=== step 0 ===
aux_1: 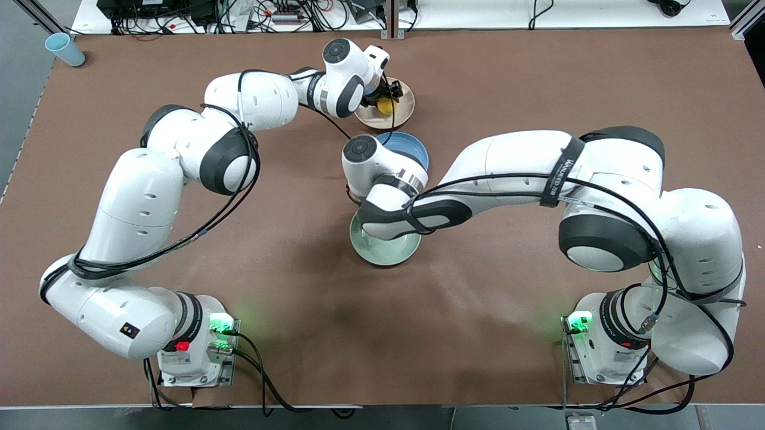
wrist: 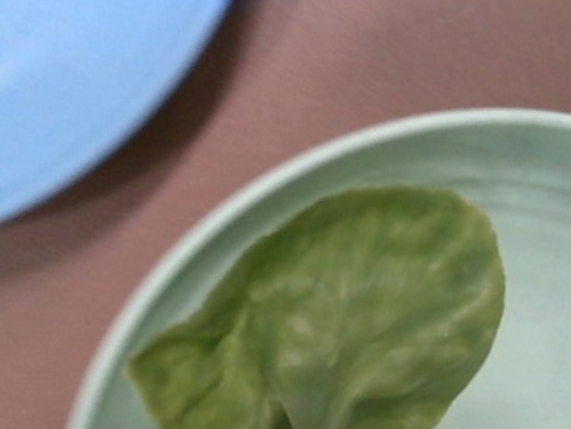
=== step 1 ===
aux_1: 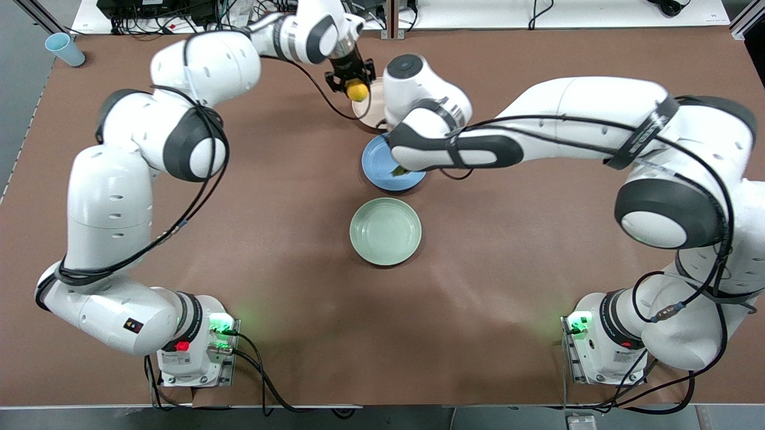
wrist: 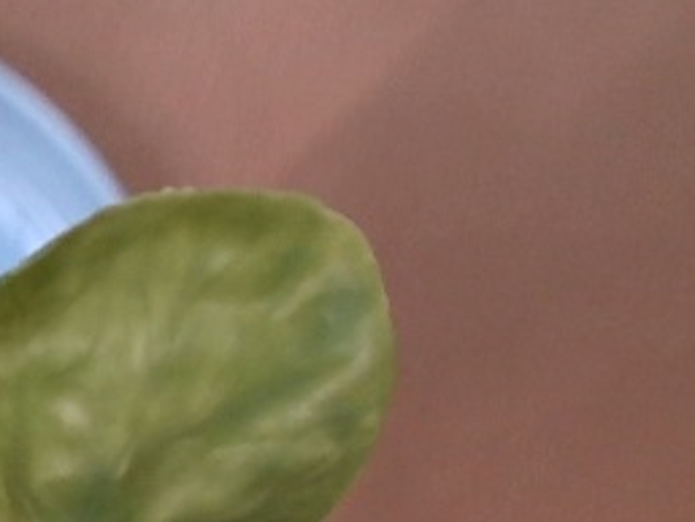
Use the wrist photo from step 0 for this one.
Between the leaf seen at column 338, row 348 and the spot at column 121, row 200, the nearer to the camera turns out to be the leaf seen at column 338, row 348.
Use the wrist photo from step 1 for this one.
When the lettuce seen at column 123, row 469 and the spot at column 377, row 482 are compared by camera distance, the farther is the spot at column 377, row 482.
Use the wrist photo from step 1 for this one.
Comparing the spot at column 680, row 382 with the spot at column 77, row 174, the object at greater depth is the spot at column 680, row 382.
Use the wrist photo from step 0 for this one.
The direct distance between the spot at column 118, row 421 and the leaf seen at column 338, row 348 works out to 0.057 meters.
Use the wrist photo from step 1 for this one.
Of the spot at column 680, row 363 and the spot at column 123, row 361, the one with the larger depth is the spot at column 680, row 363.
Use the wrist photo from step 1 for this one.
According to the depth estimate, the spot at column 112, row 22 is 0.270 meters from the camera.
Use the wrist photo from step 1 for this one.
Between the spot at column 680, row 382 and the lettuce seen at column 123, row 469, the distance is 0.207 meters.
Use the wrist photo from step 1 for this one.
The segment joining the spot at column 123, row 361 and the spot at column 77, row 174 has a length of 0.118 meters.
